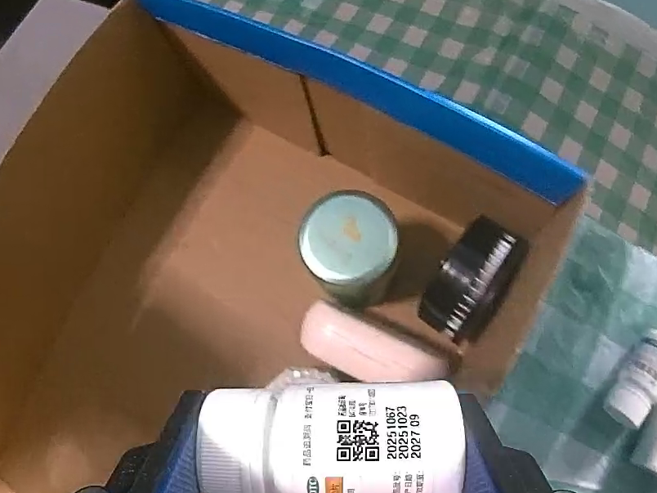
> To make space for a caption beside the white pill bottle at (350,452), away from the black lens, should the image be padded on the left or right edge?
[A] right [B] left
[B] left
> If the arm picks up the black lens and sets it down on the white pill bottle at (350,452), is its sideways motion in the image rightward?
[A] no [B] yes
[A] no
> Would the black lens need a longer hook than the white pill bottle at (350,452) to pull it in to the camera?
[A] yes [B] no
[A] yes
